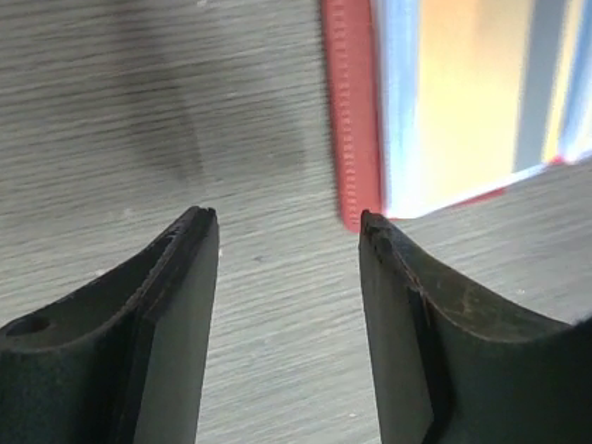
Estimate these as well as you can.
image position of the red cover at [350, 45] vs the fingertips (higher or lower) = higher
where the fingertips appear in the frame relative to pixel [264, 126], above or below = below
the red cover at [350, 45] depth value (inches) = 5.8
